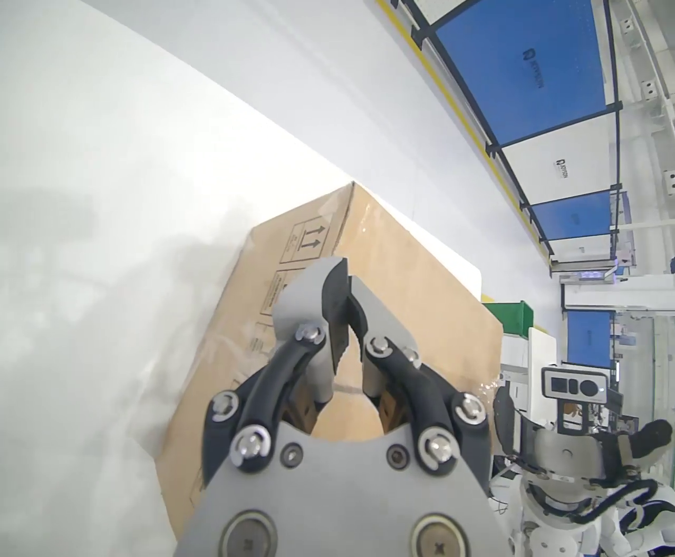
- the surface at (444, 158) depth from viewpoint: 2.01 m
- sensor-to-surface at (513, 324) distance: 1.69 m
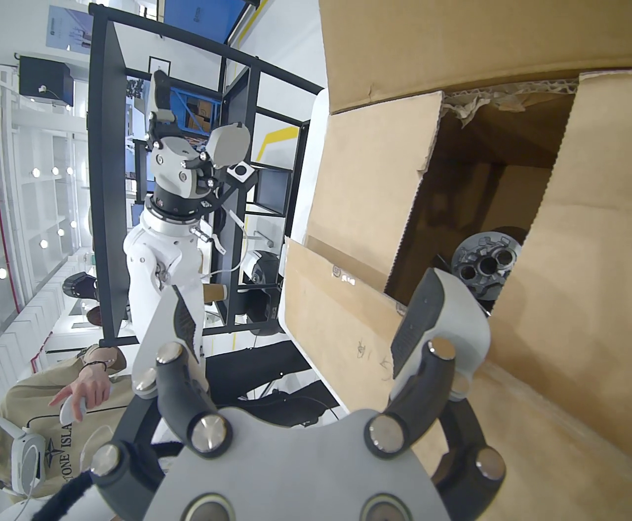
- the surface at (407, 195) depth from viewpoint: 0.16 m
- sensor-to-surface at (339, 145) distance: 0.22 m
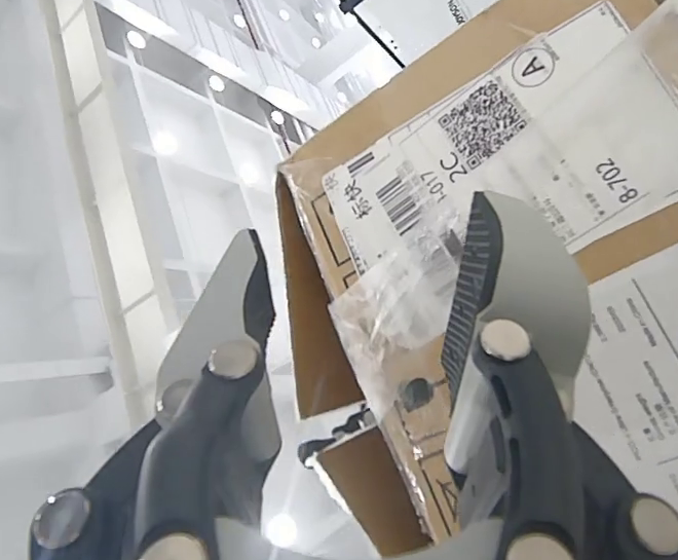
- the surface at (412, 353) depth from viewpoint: 0.20 m
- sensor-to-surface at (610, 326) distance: 0.16 m
